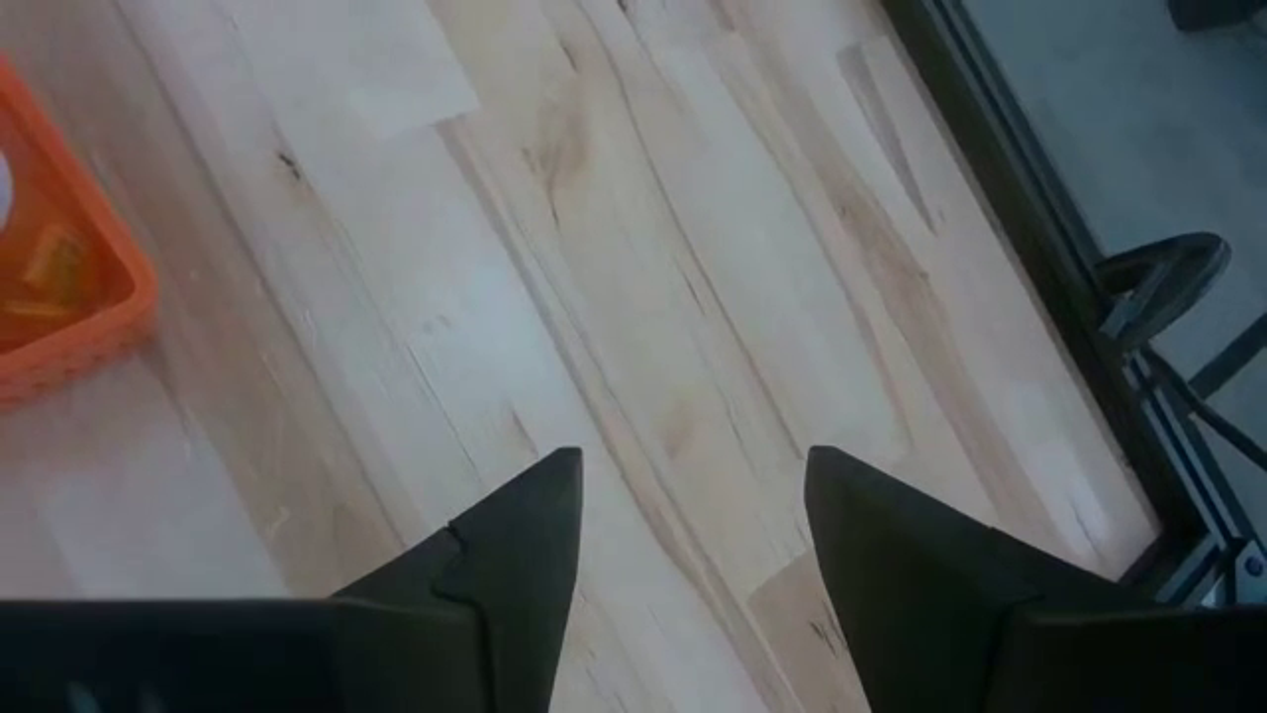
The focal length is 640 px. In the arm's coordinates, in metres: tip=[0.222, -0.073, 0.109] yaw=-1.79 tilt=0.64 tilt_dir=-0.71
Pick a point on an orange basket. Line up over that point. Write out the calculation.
Orange basket: pixel (76, 276)
Spot straight below the gripper: (545, 477)
Offset right in the picture ≈ -0.124 m
Offset up in the picture ≈ 0.045 m
Picture right, in the arm's axes = (cos(yaw), sin(yaw)) = (cos(-1.79), sin(-1.79)) = (-0.217, -0.976)
Picture up, in the arm's axes = (-sin(yaw), cos(yaw)) = (0.976, -0.217)
Move = offset right × picture right + offset up × picture up = -0.124 × (-0.217, -0.976) + 0.045 × (0.976, -0.217) = (0.071, 0.111) m
Goal = tip + move = (0.222, -0.073) + (0.071, 0.111) = (0.293, 0.038) m
Distance to move = √(0.071² + 0.111²) = 0.132 m
Lined up already (within 0.02 m)? 0.132 ≥ 0.02, so no
